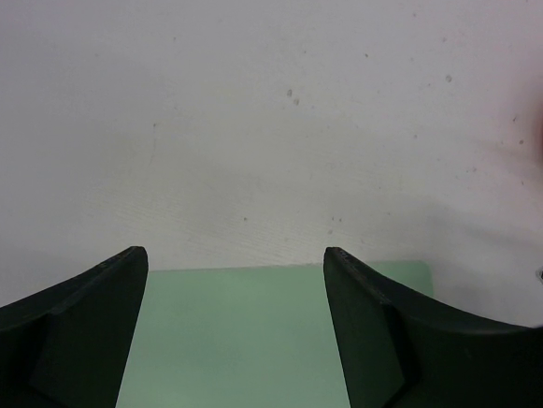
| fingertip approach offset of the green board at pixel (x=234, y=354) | 0.028 meters |
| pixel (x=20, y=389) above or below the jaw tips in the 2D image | below |
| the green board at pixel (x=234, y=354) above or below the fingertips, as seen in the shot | below |
